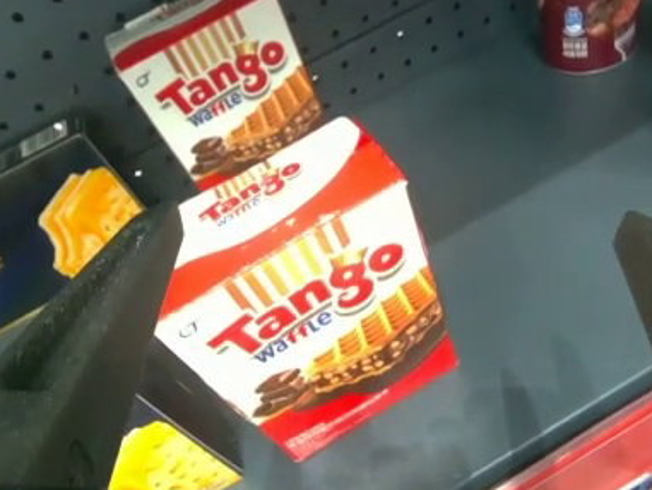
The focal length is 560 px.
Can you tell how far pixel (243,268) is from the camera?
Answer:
185 millimetres
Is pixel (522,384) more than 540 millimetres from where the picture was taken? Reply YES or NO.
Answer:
NO
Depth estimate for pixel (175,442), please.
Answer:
241 millimetres
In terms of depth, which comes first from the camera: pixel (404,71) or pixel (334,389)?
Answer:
Pixel (334,389)
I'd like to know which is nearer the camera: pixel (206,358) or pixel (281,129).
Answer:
Pixel (206,358)
